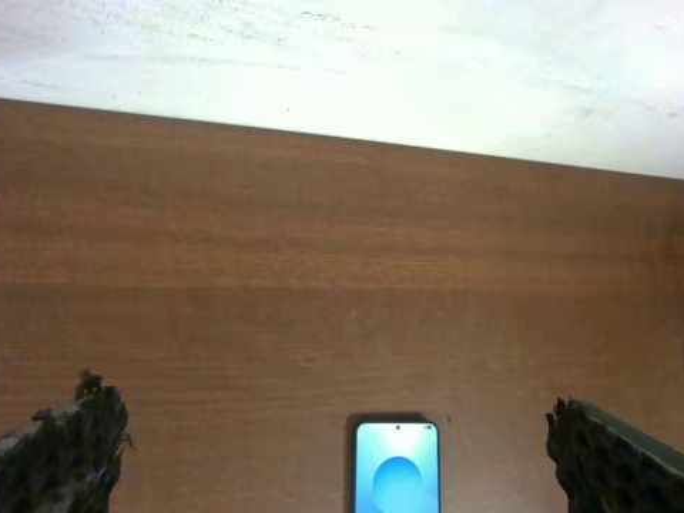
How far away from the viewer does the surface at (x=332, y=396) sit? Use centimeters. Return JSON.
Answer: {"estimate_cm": 38.8}
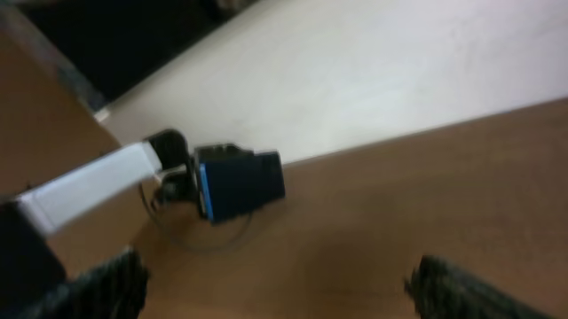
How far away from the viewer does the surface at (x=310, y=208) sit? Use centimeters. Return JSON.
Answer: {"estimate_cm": 65.7}
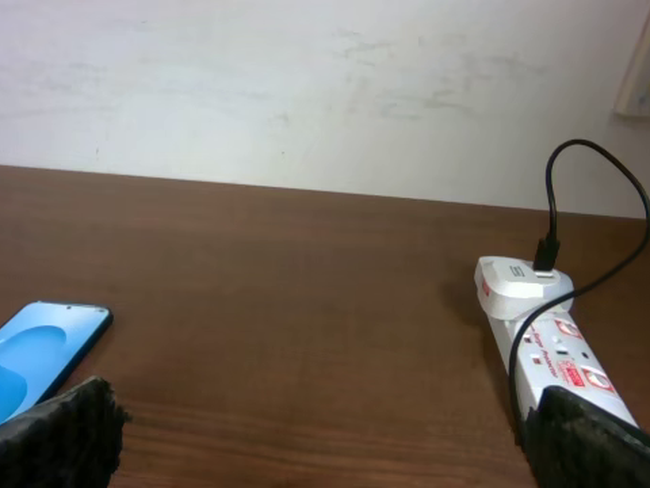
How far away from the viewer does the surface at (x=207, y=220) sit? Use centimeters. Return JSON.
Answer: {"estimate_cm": 53.3}
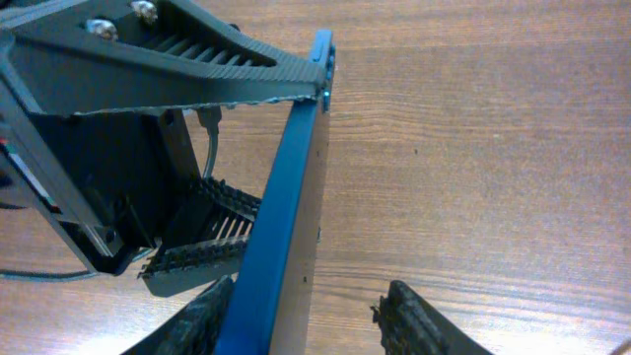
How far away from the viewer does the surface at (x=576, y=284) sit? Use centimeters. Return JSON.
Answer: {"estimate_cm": 28.9}
